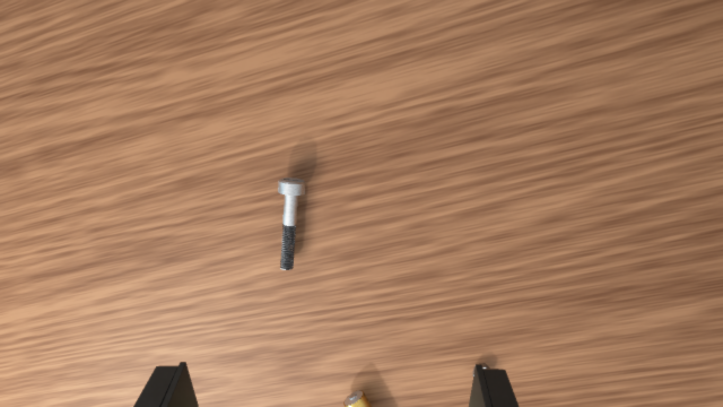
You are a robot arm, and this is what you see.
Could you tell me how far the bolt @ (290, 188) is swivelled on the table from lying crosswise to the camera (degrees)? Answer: 84 deg.
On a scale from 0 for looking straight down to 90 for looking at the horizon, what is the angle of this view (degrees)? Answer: 16 deg.
